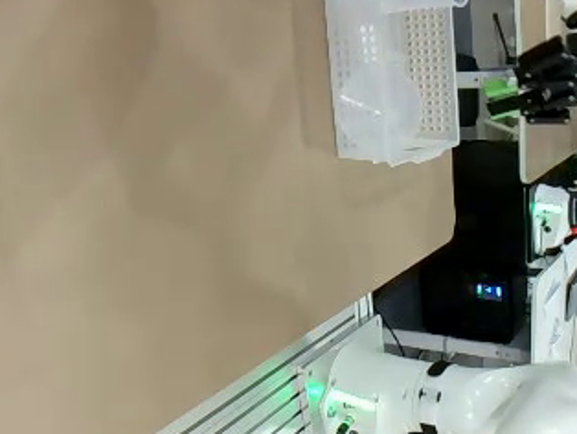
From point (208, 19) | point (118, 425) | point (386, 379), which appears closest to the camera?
point (118, 425)

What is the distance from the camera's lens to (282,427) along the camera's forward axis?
934 mm

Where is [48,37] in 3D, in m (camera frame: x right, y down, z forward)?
(-0.177, -0.132, 0.457)

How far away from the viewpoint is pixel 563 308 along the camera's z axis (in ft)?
6.82

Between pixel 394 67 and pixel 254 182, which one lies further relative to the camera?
pixel 394 67

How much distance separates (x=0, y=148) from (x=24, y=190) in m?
0.04

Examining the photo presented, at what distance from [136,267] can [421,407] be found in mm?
548

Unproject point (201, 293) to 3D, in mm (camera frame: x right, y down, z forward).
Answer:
(-80, 68, 598)

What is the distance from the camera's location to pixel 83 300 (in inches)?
19.42

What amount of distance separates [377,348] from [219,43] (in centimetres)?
64.2

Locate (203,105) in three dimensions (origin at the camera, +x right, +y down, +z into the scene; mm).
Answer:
(-78, -100, 593)

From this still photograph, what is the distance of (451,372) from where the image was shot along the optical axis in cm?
92.9

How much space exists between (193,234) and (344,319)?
52.3 cm

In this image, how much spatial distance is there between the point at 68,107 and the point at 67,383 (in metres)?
0.20

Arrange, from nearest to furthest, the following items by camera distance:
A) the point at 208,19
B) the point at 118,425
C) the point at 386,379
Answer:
the point at 118,425 → the point at 208,19 → the point at 386,379

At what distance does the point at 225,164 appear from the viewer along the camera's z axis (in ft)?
2.04

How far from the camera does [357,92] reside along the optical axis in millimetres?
748

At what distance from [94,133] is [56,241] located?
0.286ft

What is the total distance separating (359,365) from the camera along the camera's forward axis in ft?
3.28

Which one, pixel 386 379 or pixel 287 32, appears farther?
pixel 386 379

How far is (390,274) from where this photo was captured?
0.89 metres

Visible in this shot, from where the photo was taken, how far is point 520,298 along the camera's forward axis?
269.6 centimetres

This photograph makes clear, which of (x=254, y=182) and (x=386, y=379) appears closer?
(x=254, y=182)
